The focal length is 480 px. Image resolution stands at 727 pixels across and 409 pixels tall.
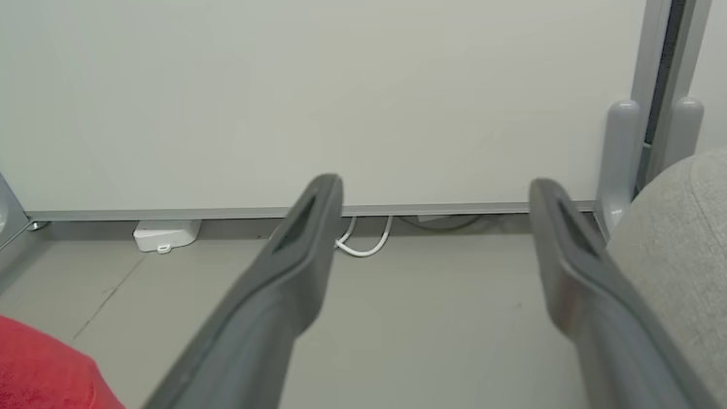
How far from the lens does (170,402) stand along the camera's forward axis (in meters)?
0.065

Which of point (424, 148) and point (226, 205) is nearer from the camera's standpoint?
point (424, 148)

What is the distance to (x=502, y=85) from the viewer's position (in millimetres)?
575

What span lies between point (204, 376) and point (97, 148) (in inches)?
30.94

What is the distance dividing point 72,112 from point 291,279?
76.7cm

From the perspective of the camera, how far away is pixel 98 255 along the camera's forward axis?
869 mm

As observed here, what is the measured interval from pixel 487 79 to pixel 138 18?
1.439 feet

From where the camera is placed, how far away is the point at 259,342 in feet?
0.239

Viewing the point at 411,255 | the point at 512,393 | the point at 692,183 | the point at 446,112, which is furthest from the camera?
the point at 411,255

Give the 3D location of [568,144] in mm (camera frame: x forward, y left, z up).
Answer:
(608, -275, 80)

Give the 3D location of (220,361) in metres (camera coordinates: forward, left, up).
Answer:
(0.068, 0.019, -0.021)

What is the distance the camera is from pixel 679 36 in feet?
1.629

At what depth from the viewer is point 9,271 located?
868mm

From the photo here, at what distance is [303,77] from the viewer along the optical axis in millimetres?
621

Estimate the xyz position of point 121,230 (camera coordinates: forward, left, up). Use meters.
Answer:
(0.914, 0.422, -0.044)

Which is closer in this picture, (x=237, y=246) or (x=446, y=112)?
(x=446, y=112)

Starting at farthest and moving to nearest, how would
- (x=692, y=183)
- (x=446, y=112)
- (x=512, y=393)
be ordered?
(x=446, y=112), (x=512, y=393), (x=692, y=183)

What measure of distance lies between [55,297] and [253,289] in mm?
856

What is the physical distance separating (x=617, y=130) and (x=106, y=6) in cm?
66.5

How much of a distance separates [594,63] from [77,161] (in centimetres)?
75.5

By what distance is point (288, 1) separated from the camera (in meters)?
0.564

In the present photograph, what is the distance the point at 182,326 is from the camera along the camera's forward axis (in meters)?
0.711

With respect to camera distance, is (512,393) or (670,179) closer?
(670,179)
